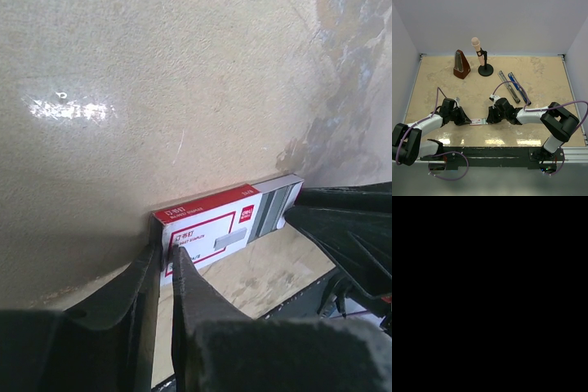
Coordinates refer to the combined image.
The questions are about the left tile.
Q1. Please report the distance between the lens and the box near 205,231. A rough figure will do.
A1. 16 centimetres

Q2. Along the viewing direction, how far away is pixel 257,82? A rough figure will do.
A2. 14 centimetres

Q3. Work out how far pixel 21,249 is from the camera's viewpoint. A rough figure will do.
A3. 10 centimetres

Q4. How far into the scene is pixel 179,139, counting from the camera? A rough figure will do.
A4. 13 centimetres

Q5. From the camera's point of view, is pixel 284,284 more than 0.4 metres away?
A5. No

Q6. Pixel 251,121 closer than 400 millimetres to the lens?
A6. Yes

